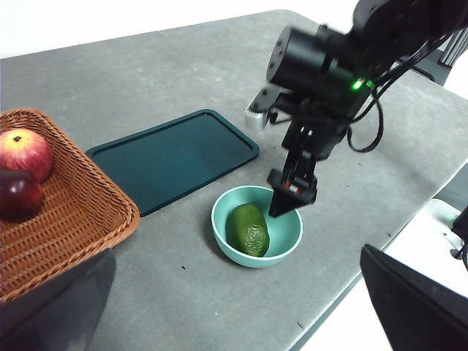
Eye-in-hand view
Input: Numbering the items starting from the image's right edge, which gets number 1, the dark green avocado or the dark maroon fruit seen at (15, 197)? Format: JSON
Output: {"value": "the dark green avocado"}
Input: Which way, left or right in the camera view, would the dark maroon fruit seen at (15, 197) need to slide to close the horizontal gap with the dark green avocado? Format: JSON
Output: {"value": "right"}
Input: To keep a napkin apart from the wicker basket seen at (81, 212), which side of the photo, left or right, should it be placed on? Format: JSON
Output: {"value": "right"}
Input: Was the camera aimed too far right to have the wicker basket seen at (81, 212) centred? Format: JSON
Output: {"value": "yes"}
